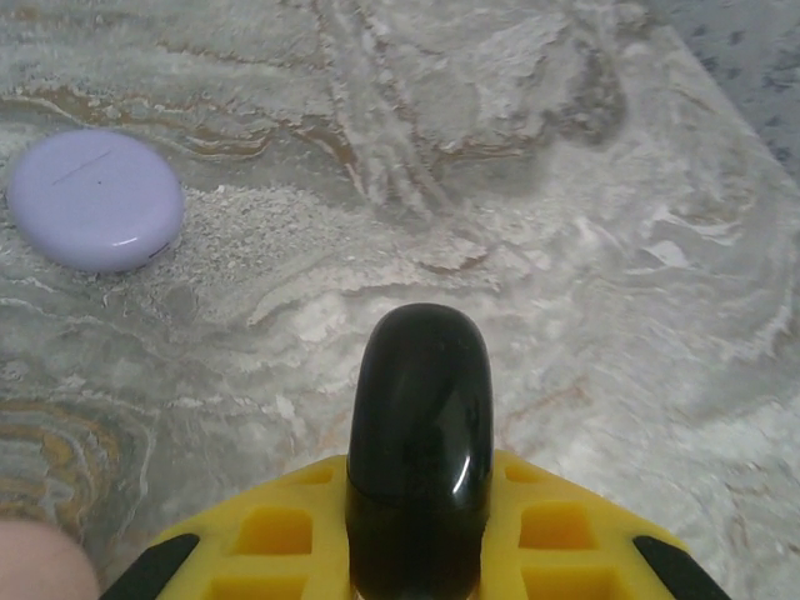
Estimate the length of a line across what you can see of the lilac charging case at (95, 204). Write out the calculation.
True size ~ 4.8 cm
Opposite edges: (95, 130), (95, 271)
Size in the image = 271 - 130 = 141 px
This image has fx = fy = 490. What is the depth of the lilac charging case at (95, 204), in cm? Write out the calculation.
Depth = focal length * true size / size in the image = 490 * 4.8 / 141 = 16.7 cm
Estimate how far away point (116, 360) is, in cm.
15.8
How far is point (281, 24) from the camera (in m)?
0.24
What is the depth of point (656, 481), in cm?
23.7
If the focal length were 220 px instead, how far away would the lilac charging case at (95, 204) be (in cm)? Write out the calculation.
Depth = focal length * true size / size in the image = 220 * 4.8 / 141 = 7.5 cm
